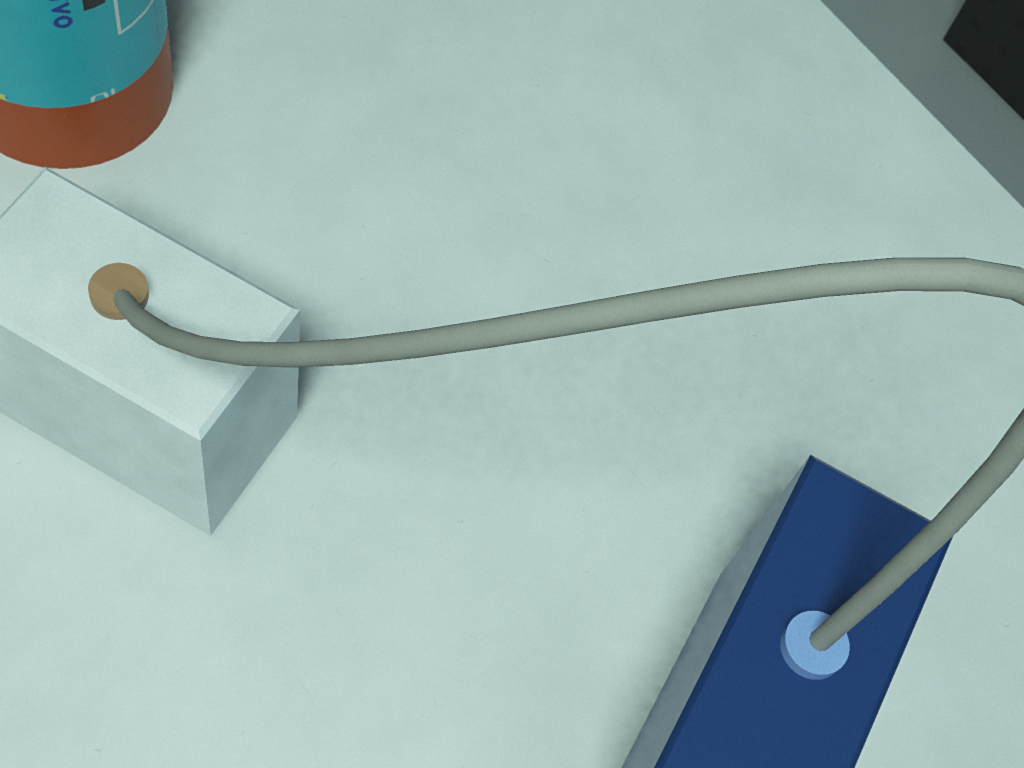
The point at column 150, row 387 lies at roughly 0.470 m from the camera.
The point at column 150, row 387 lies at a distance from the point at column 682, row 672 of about 0.197 m.
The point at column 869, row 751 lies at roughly 0.536 m from the camera.
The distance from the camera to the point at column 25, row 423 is 0.542 m.
